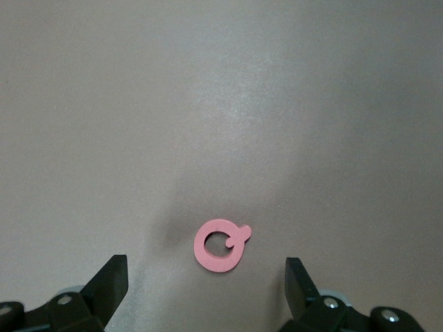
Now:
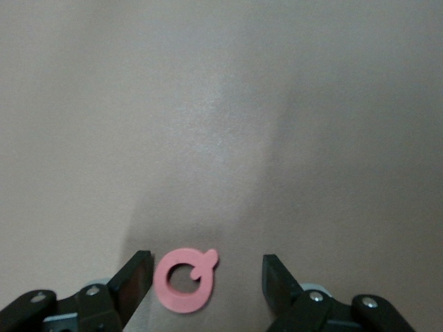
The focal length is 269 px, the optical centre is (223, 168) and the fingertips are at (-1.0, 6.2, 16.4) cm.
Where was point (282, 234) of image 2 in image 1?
[309, 227]
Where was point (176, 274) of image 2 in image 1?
[212, 239]
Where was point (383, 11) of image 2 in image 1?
out of view
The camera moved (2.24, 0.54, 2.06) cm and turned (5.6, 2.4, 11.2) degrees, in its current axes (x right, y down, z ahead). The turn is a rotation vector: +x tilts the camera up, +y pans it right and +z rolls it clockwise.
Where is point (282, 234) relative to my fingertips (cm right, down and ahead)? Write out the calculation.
Match in image 1: (309, 227)
Lens distortion: small
Without the rotation = (309, 227) rotated by (-5.6, -2.4, -11.2) degrees = (311, 237)
Parallax in x = 311 - 282 = 29 px
Pixels from centre = 311 - 223 = 88 px
Depth = (focal length · move right - pixels from centre · move ahead) / parallax = (269 · 2.24 - 88 · 2.06) / 29 = (602.56 - 181.28) / 29 = 421.28 / 29 = 14.5 cm
Right of the camera = (x - centre x) · depth / focal length = (282 - 223) · 14.5 / 269 = 3.2 cm
Down from the camera = (y - centre y) · depth / focal length = (234 - 168) · 14.5 / 269 = 3.6 cm
From the fingertips = (right, down, depth) - fingertips = (3.2, 3.6, 14.5) - (-1.0, 6.2, 16.4) = (4.2, -2.6, -1.9) cm
Would closing now pinch that exact spot? no
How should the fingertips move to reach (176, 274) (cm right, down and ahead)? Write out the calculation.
Match in image 1: (212, 239)
Lens distortion: small
Without the rotation = (212, 239) rotated by (-5.6, -2.4, -11.2) degrees = (217, 270)
Parallax in x = 217 - 176 = 41 px
Pixels from centre = 217 - 223 = -6 px
Depth = (focal length · move right - pixels from centre · move ahead) / parallax = (269 · 2.24 - (-6) · 2.06) / 41 = (602.56 - (-12.36)) / 41 = 614.92 / 41 = 15.0 cm
Right of the camera = (x - centre x) · depth / focal length = (176 - 223) · 15.0 / 269 = -2.6 cm
Down from the camera = (y - centre y) · depth / focal length = (274 - 168) · 15.0 / 269 = 5.9 cm
From the fingertips = (right, down, depth) - fingertips = (-2.6, 5.9, 15.0) - (-1.0, 6.2, 16.4) = (-1.6, -0.3, -1.4) cm
Would closing now pinch that exact spot? yes
